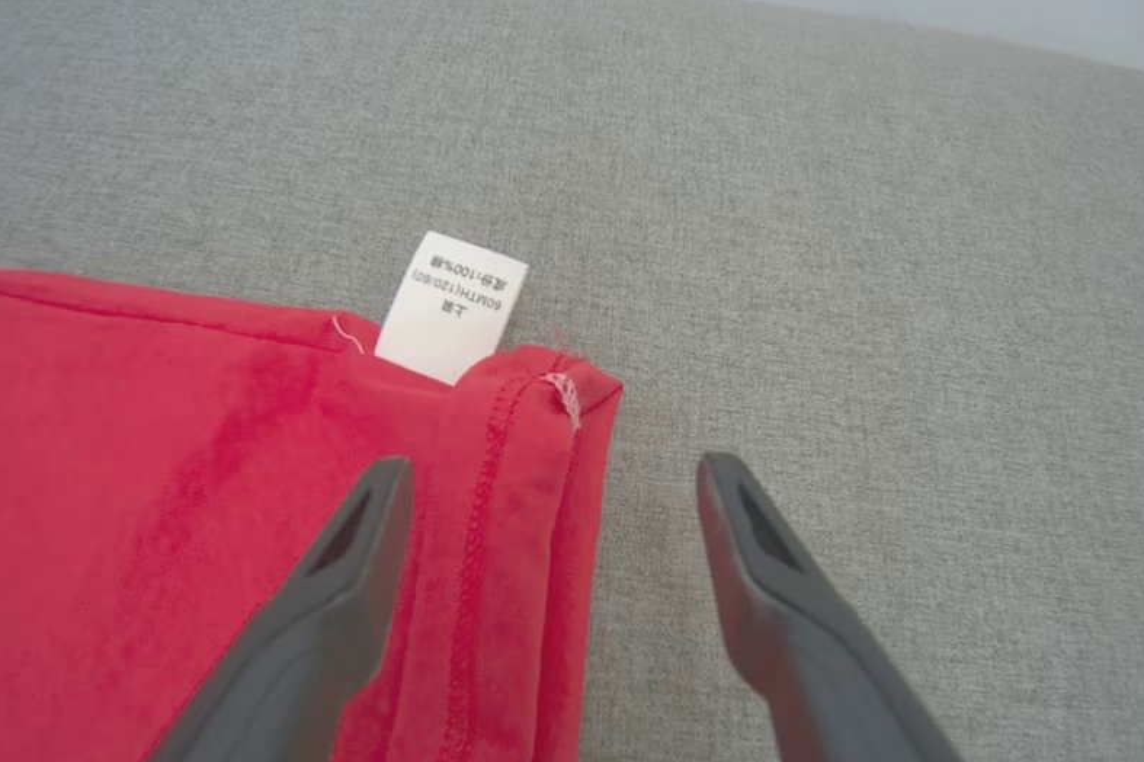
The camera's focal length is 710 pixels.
Input: The care label: how wide (centimetres)? Return JSON.
Output: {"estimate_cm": 2.6}
